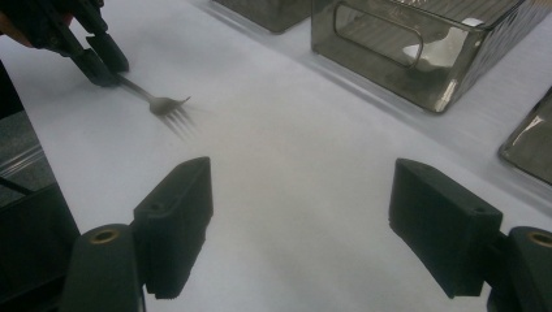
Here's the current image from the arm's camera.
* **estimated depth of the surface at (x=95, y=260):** 2 in
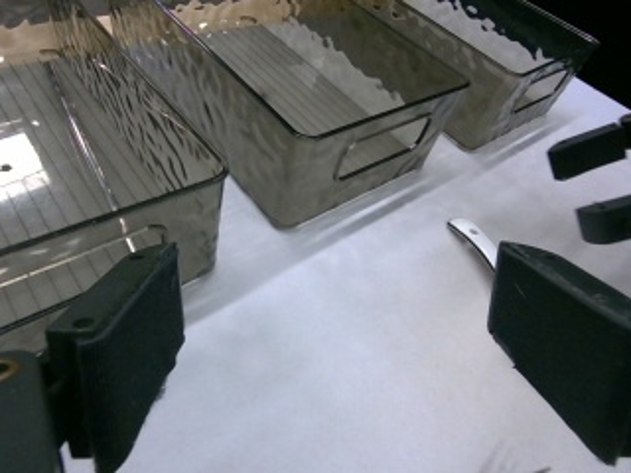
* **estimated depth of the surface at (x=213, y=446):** 7 in
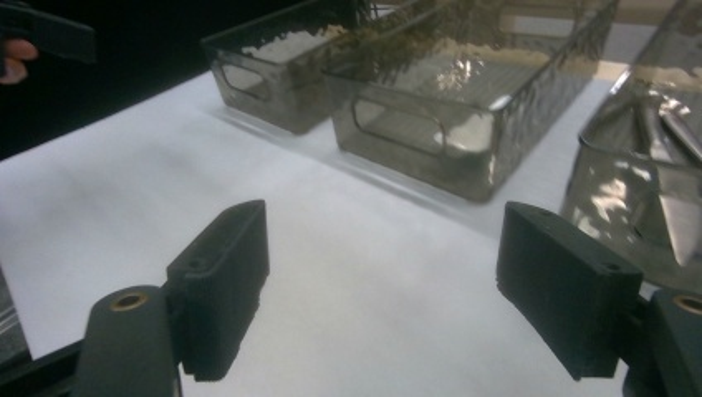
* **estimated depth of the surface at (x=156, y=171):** 14 in
